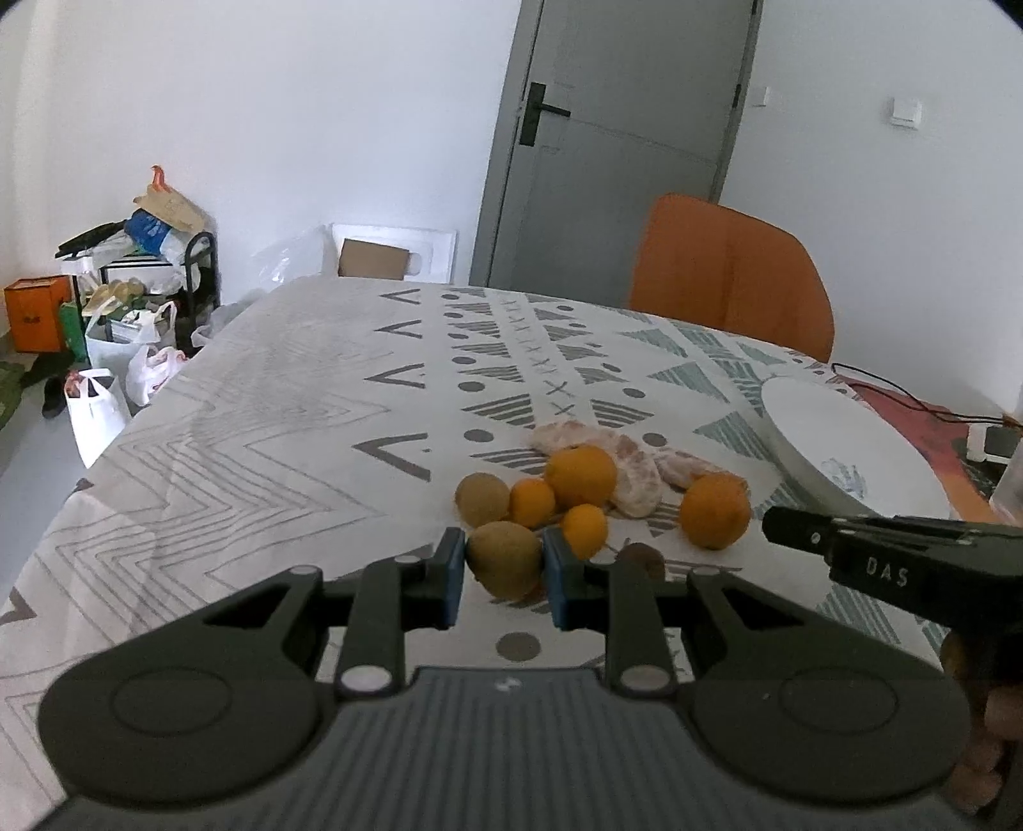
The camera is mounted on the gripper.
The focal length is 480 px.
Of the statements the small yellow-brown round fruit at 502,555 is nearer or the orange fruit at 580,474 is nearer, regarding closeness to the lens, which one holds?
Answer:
The small yellow-brown round fruit is nearer
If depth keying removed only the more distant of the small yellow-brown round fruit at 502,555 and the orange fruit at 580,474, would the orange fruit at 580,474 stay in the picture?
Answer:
No
